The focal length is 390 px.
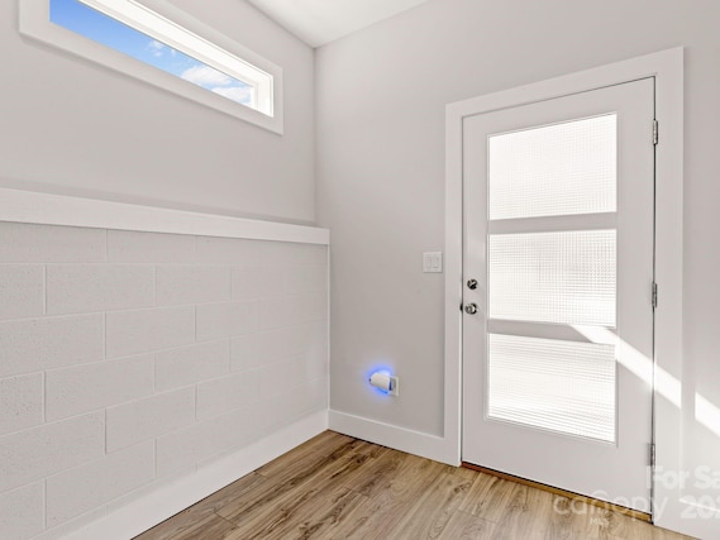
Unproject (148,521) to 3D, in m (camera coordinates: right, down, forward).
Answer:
(-0.91, 1.09, 1.71)

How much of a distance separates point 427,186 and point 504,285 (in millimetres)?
725

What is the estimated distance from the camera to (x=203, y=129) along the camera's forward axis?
6.70 feet

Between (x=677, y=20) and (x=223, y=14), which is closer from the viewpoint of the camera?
(x=677, y=20)

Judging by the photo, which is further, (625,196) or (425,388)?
(425,388)

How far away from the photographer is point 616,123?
5.69ft

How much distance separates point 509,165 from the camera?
2013 millimetres

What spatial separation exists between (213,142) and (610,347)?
7.26 feet

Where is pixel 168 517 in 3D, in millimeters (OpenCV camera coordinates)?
(-855, 1112, 1780)

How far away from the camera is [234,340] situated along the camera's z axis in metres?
2.11

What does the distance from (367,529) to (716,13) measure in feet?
8.46

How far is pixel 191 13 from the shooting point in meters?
2.01

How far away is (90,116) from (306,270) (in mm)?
1364

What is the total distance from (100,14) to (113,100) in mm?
397

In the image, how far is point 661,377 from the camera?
1639 millimetres

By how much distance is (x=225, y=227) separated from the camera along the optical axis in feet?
6.69

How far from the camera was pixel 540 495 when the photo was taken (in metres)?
1.87

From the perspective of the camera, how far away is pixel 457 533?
1640 millimetres

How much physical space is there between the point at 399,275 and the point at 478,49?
1.33 meters

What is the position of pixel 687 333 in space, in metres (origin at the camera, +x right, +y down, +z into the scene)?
(1.38, 0.27, 1.60)

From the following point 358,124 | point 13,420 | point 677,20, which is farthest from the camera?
point 358,124

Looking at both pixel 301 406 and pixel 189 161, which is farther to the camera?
pixel 301 406

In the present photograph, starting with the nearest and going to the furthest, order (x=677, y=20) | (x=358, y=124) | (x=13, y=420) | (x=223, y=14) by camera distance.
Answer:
(x=13, y=420) < (x=677, y=20) < (x=223, y=14) < (x=358, y=124)
